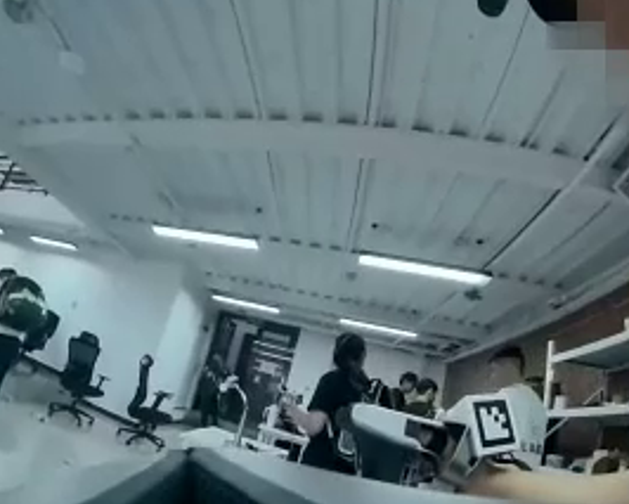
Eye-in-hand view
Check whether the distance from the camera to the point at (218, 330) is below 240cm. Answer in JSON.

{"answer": false}

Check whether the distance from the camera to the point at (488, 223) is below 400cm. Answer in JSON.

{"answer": true}

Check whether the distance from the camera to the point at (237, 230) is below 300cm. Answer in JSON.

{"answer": false}

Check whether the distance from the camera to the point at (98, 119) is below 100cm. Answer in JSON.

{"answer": false}

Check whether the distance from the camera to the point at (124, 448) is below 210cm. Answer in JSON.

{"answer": false}

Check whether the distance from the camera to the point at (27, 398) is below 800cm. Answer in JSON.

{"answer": true}

